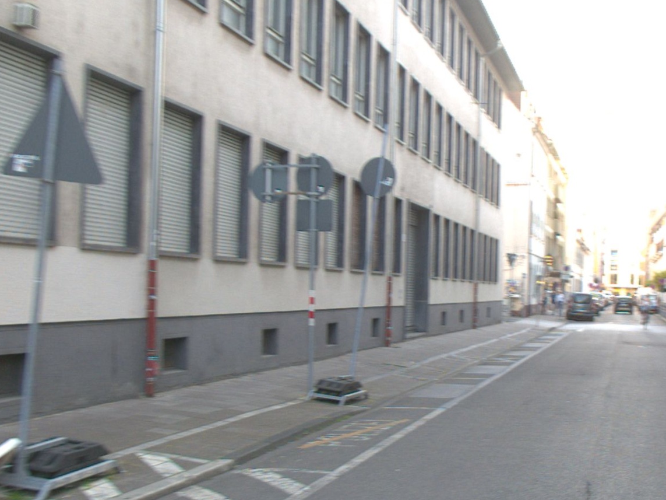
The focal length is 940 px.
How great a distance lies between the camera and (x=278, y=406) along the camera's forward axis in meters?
11.9

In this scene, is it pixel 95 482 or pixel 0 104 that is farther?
pixel 0 104

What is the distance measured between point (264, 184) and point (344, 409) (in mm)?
3731

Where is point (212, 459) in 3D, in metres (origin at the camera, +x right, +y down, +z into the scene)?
(-1.07, 1.77, 8.39)

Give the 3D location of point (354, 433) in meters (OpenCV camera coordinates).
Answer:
(0.23, 1.88, 10.08)

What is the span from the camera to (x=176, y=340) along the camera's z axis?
13766 millimetres

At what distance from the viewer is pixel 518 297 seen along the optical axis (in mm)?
58803

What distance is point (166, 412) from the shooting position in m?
10.7

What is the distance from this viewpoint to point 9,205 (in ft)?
32.8

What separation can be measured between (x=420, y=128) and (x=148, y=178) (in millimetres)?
16950

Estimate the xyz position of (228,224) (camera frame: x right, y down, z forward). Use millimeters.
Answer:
(-1680, -388, 15350)

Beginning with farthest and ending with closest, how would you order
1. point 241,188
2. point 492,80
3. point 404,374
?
1. point 492,80
2. point 404,374
3. point 241,188

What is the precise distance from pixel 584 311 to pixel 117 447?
56.1 m

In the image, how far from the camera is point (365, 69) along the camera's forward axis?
22866 millimetres

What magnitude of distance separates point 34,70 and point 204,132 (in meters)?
3.94

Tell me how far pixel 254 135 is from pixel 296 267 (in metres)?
2.99

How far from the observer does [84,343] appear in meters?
11.1

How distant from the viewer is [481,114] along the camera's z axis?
130 feet

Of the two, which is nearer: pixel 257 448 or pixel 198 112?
pixel 257 448

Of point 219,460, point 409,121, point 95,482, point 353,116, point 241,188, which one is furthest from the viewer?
point 409,121

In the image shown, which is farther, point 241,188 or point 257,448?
point 241,188

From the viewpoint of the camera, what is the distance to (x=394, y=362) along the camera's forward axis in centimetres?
1974

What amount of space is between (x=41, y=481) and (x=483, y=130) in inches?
1386
